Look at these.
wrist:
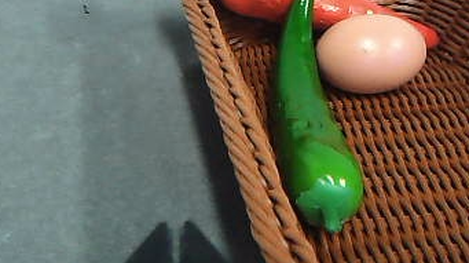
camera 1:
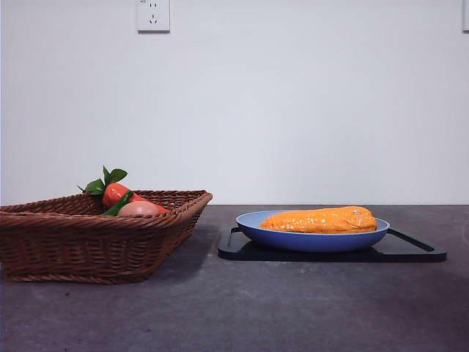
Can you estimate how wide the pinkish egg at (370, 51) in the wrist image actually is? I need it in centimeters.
roughly 5.9 cm
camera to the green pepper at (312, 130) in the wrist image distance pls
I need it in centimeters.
roughly 27.8 cm
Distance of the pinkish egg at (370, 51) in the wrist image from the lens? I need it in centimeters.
roughly 33.6 cm
